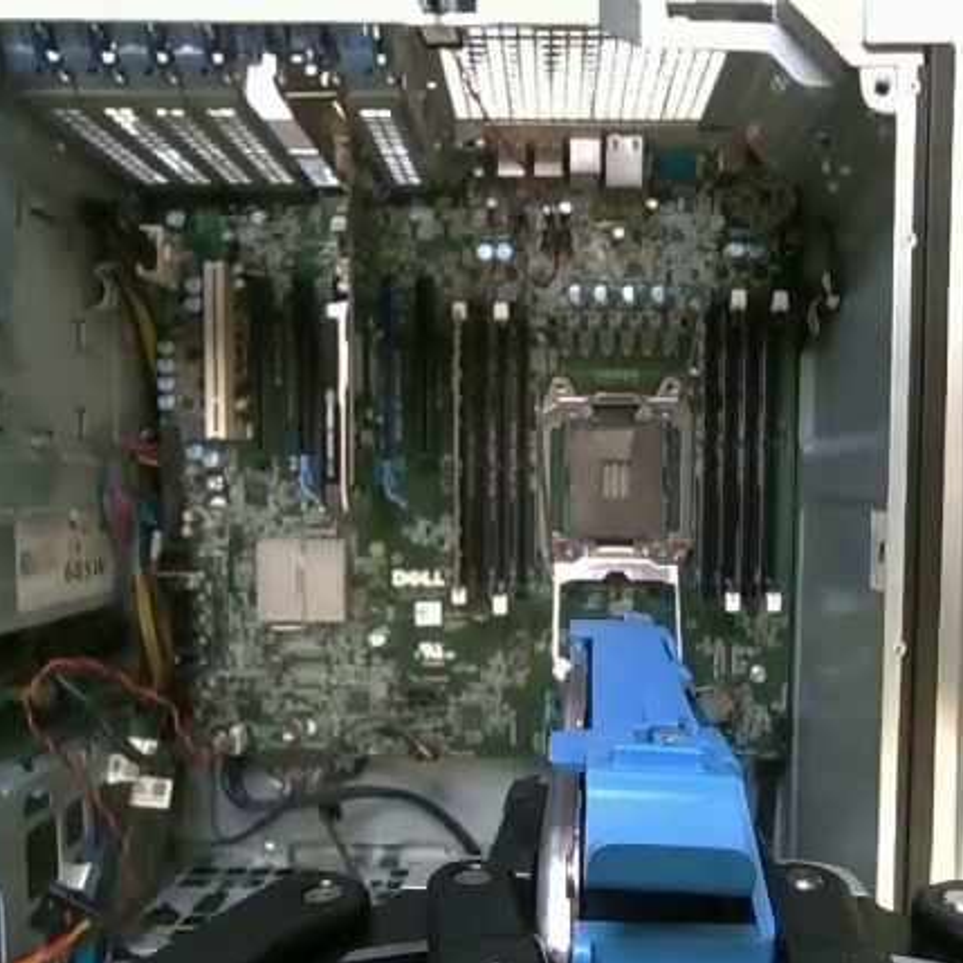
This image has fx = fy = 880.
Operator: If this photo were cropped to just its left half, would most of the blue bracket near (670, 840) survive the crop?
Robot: No
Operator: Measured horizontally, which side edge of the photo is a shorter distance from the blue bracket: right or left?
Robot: Right
